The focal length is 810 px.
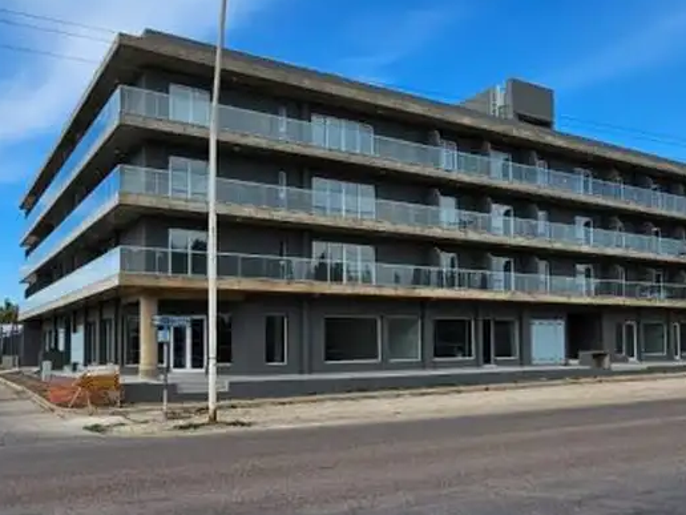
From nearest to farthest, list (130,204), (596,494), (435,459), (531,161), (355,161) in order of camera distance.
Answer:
(596,494) < (435,459) < (130,204) < (355,161) < (531,161)

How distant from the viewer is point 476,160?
1501 inches

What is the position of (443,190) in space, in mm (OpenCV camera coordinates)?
(4697, -3081, 37900)

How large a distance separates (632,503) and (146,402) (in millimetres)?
20362

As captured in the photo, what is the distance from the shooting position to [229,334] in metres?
30.9

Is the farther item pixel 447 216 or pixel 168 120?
pixel 447 216

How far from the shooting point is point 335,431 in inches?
676

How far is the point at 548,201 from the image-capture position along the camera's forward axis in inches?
1669

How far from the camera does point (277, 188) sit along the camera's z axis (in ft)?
102

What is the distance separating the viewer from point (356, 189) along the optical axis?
112 feet

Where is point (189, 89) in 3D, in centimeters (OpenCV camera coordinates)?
(-563, -614, 3047)

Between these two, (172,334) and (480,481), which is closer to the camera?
(480,481)

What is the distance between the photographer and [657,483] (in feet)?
29.8

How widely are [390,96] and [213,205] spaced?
661 inches

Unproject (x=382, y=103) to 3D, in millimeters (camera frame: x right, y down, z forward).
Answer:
(1694, -6550, 34983)

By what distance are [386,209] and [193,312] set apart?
912cm

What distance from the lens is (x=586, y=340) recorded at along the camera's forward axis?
44.8 metres

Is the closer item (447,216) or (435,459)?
(435,459)

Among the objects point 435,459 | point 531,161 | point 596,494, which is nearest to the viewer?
point 596,494

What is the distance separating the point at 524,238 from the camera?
1560 inches

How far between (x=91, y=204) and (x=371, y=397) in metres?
13.3

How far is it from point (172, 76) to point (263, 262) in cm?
754

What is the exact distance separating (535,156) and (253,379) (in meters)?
21.1
